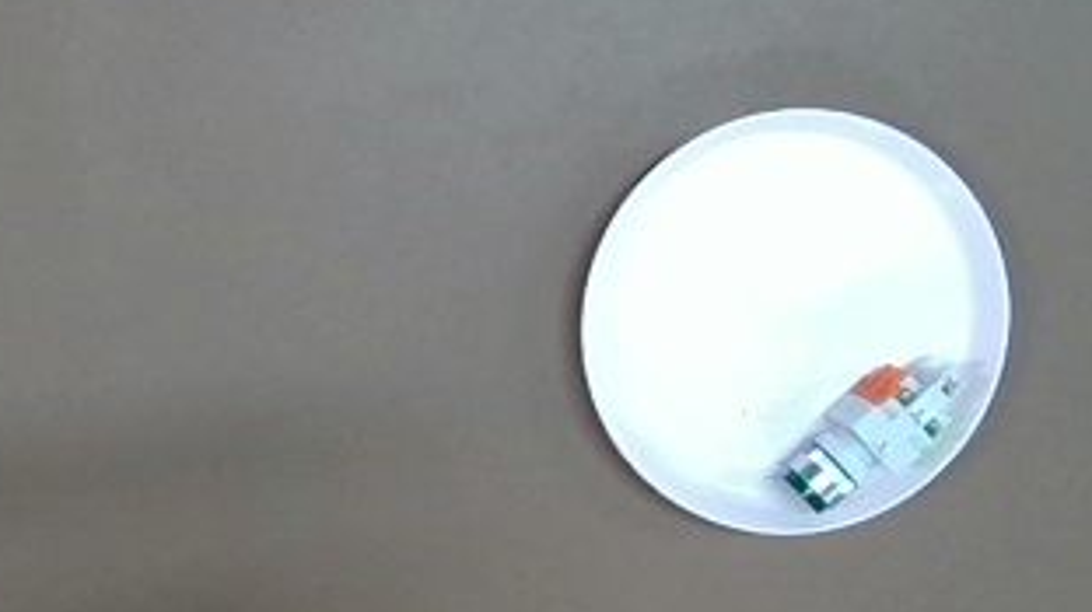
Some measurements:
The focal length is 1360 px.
Q: The white plate at (x=803, y=250): how wide?
A: 185 millimetres
